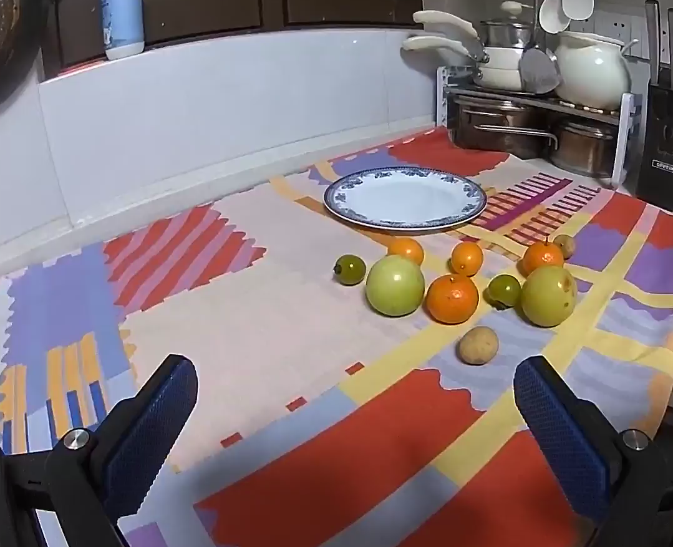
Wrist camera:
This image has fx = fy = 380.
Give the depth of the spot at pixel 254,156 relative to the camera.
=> approx. 57.5 cm
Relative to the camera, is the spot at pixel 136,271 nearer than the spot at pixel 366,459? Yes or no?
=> no
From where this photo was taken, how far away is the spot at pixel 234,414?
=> approx. 24.0 cm
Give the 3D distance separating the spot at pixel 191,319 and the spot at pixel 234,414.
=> approx. 12.1 cm
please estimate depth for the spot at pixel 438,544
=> approx. 15.4 cm
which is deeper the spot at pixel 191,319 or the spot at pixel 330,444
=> the spot at pixel 191,319
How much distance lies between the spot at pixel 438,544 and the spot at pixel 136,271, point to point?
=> approx. 40.5 cm
